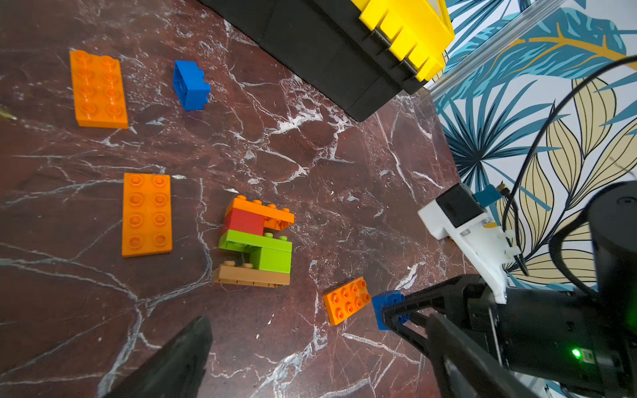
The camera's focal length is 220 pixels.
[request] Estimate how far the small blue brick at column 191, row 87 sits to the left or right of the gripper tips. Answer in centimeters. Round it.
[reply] 12 centimeters to the left or so.
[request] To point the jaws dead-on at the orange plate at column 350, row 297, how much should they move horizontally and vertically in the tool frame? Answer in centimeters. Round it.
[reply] Go 4 centimeters to the right and 14 centimeters down.
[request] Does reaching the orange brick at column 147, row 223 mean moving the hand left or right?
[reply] Easy: left.
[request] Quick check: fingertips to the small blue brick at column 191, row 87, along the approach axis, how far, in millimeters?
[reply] Something like 180 millimeters.
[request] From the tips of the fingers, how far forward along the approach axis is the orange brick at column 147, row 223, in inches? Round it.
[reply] Roughly 4 inches.
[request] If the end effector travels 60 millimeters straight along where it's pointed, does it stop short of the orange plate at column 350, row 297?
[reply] yes
